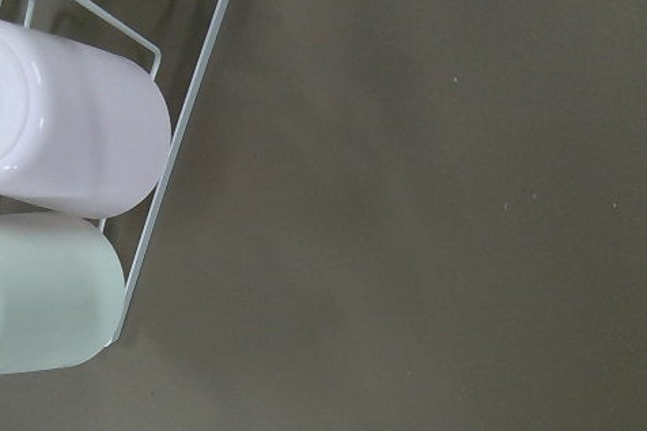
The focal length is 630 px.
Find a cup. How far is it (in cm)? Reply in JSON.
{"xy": [40, 118], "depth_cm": 20.9}
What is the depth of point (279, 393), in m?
0.38
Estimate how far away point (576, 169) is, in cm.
33.6
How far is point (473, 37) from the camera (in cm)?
33.5
